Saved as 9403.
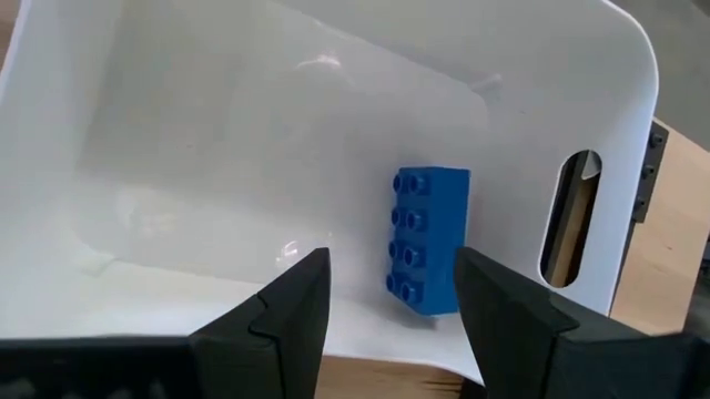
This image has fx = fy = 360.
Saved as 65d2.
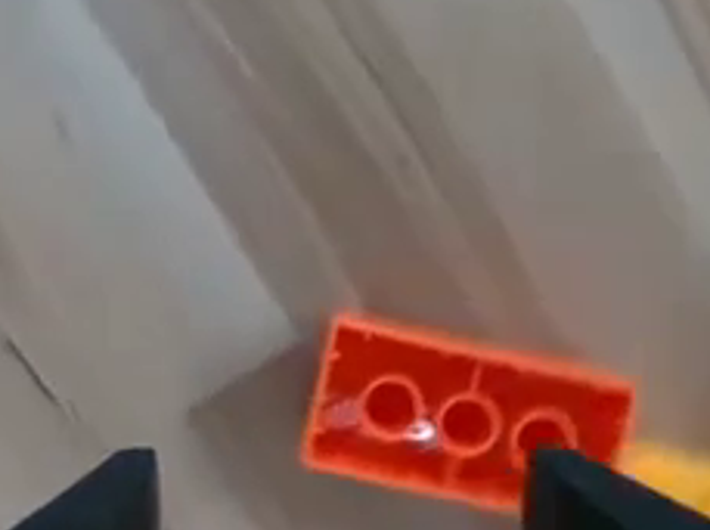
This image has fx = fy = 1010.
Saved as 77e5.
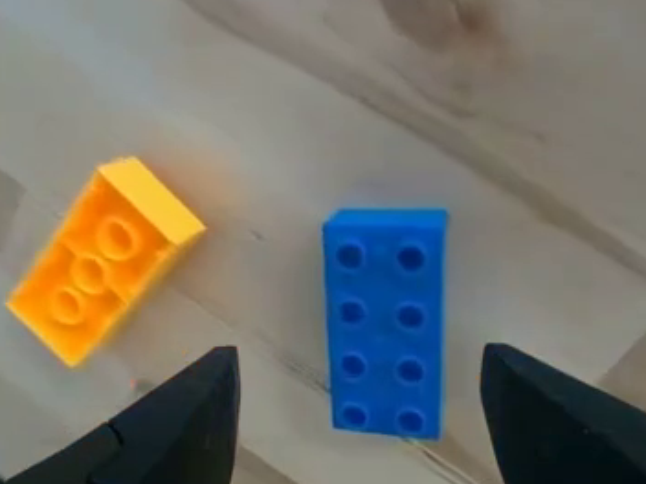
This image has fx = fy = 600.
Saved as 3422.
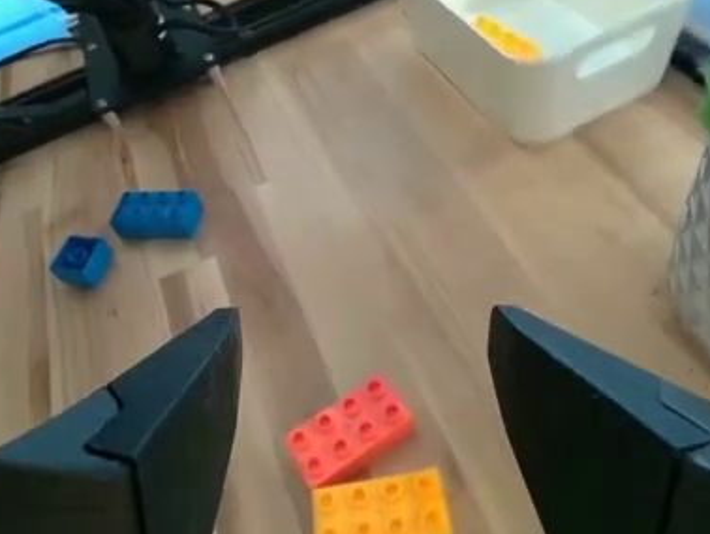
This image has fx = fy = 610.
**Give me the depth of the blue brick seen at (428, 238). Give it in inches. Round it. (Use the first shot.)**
Roughly 6 inches from the viewpoint.

